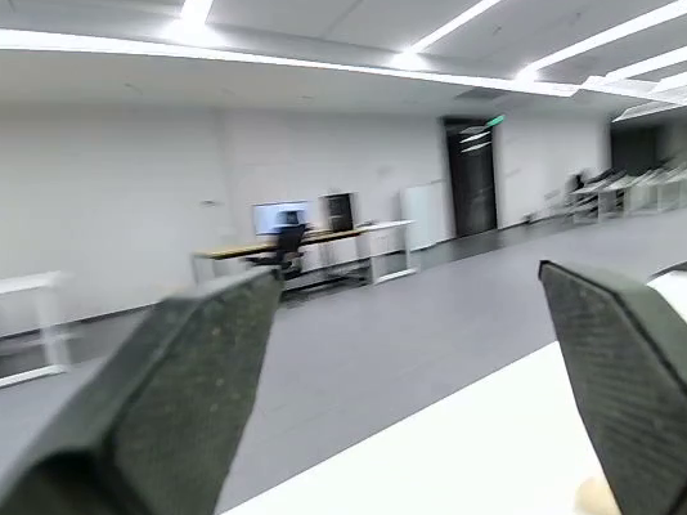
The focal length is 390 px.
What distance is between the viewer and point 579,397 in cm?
7.6

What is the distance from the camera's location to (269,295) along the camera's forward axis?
0.302ft

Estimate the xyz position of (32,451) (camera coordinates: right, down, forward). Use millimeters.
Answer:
(-37, 23, 50)

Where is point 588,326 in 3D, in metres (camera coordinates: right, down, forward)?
(0.047, 0.013, 0.070)

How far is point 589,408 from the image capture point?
7.1 cm

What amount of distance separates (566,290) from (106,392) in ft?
0.280

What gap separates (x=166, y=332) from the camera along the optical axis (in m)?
0.064

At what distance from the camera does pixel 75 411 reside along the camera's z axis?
0.055 m

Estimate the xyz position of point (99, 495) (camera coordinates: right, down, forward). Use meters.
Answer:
(-0.031, 0.030, 0.052)

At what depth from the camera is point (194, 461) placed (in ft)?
0.216

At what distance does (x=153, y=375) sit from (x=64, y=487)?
0.050 feet

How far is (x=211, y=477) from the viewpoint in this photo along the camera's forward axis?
70 millimetres

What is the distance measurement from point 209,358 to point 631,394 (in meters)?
0.068

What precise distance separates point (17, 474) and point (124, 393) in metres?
0.013

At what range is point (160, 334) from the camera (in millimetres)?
64

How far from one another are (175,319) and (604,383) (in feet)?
0.241

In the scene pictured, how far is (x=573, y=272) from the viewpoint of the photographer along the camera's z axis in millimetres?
79
